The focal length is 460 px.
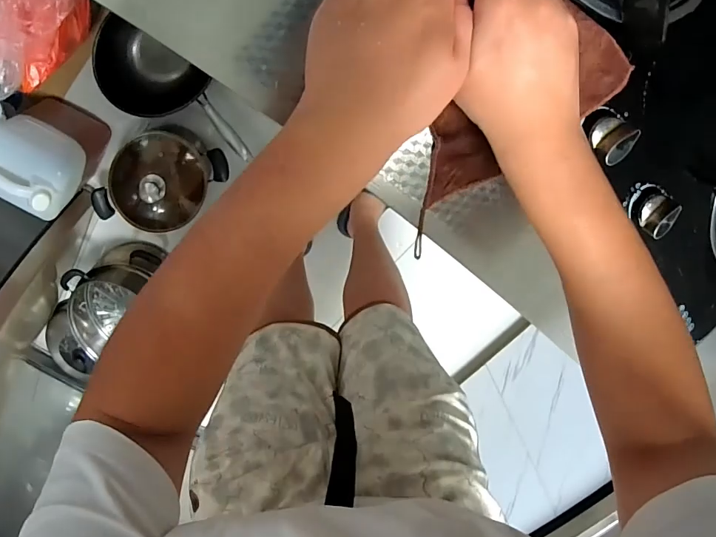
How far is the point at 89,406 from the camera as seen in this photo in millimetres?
267

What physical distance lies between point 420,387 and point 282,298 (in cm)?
43.2

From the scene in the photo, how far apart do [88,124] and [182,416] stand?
997 mm

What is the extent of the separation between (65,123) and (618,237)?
1.174m

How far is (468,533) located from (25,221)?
36.83 inches

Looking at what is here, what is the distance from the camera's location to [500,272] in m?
0.436

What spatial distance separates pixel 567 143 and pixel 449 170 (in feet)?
0.412

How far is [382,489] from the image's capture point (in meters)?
0.495

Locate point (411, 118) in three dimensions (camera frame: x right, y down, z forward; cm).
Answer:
(2.9, -8.5, 24.8)

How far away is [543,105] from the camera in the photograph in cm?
24.9

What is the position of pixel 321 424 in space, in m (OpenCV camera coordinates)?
(-0.054, 0.219, 0.618)

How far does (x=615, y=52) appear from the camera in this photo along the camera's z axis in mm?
308

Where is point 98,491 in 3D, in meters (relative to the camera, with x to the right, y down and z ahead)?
(-0.153, 0.121, 0.208)

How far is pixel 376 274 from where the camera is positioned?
97.9 cm

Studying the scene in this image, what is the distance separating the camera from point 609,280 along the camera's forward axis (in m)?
0.256

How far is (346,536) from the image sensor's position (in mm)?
219

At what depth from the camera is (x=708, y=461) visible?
9.40 inches

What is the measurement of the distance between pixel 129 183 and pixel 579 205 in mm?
1028
